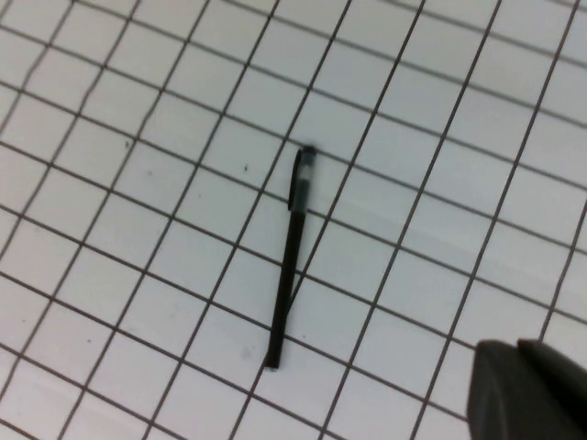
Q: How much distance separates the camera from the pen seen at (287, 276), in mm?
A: The depth of the pen seen at (287, 276) is 380 mm.
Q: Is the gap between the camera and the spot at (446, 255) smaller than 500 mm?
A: yep
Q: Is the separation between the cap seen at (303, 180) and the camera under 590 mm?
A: yep
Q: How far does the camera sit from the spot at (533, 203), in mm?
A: Looking through the camera, the spot at (533, 203) is about 380 mm away.
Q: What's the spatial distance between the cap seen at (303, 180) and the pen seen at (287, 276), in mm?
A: The real-world distance between the cap seen at (303, 180) and the pen seen at (287, 276) is approximately 71 mm.
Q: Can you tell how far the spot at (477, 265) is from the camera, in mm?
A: The photo places the spot at (477, 265) at a depth of 372 mm.
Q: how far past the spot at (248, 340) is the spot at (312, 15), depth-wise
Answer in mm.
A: The front-to-back separation from the spot at (248, 340) back to the spot at (312, 15) is 60 mm.
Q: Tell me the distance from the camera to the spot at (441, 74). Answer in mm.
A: The depth of the spot at (441, 74) is 410 mm.
